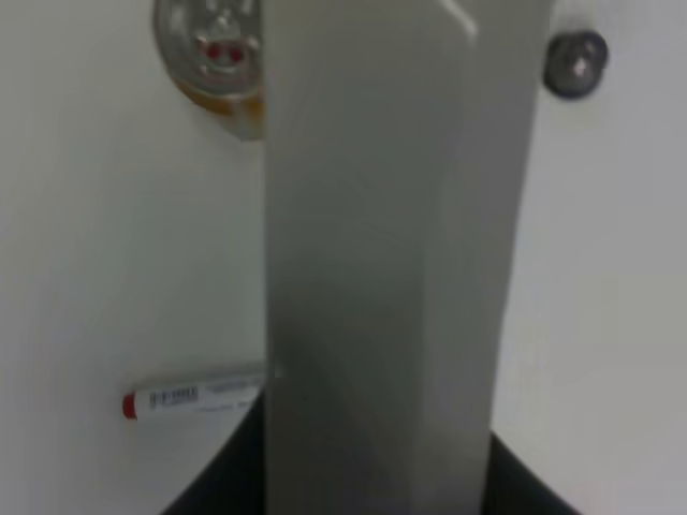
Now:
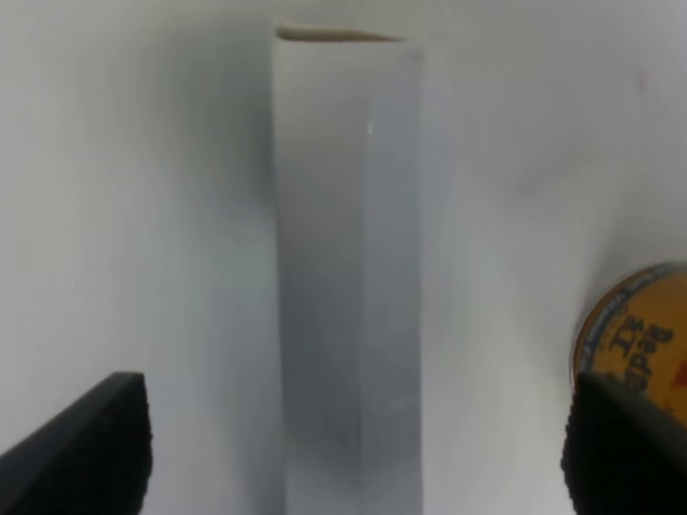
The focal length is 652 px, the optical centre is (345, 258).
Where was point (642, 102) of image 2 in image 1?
out of view
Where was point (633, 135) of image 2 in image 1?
out of view
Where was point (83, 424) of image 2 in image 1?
on the gripper
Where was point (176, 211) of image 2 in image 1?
out of view
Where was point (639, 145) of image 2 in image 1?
out of view
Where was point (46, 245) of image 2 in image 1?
out of view
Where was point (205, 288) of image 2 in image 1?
out of view
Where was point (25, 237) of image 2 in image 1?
out of view
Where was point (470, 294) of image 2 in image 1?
[132, 71]
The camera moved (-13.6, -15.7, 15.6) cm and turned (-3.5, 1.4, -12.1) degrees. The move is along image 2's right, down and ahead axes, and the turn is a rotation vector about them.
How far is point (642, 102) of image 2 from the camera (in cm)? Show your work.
Same point in image 1: out of view, so can't triangulate
Depth ≈ 19.2 cm
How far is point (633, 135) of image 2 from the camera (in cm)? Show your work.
Same point in image 1: out of view, so can't triangulate
Depth ≈ 19.2 cm
